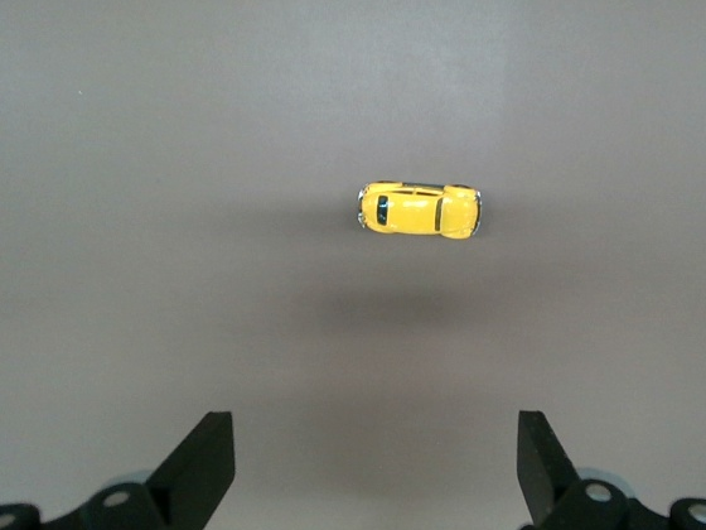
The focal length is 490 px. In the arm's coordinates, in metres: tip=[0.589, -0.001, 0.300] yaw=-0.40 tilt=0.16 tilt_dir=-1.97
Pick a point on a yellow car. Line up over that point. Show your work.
Yellow car: at (405, 207)
Going straight down, the gripper lands at: (395, 229)
Gap right in the picture ≈ 0.009 m
Gap up in the picture ≈ 0.020 m
Picture right, in the arm's axes = (cos(yaw), sin(yaw)) = (cos(-0.40), sin(-0.40)) = (0.921, -0.389)
Picture up, in the arm's axes = (-sin(yaw), cos(yaw)) = (0.389, 0.921)
Move = gap right × picture right + gap up × picture up = 0.009 × (0.921, -0.389) + 0.020 × (0.389, 0.921) = (0.016, 0.015) m
Goal = tip + move = (0.589, -0.001) + (0.016, 0.015) = (0.605, 0.014) m
Distance to move = √(0.016² + 0.015²) = 0.022 m
Lined up to begin with (within 0.02 m)? 0.022 ≥ 0.02, so no
